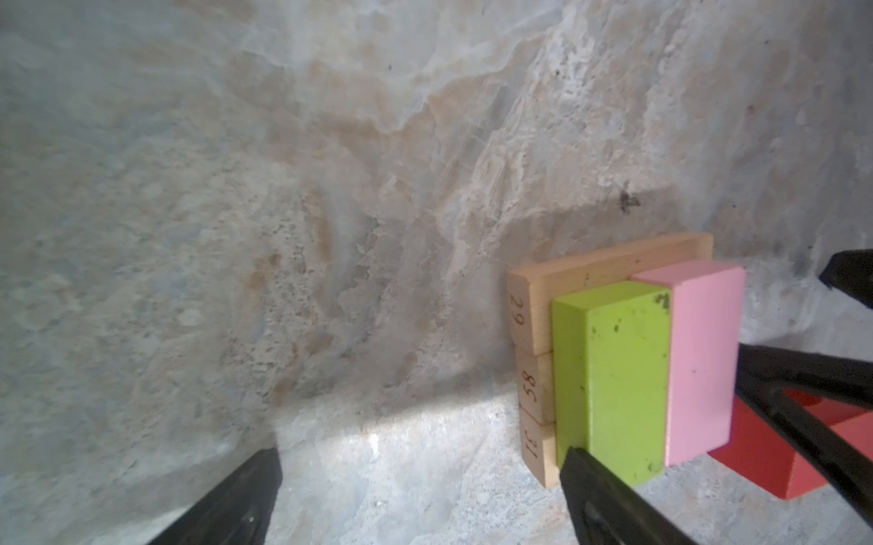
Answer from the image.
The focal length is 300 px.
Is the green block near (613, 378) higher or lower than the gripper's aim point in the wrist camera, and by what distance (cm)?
up 2.5
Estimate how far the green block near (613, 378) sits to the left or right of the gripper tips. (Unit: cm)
right 5.9
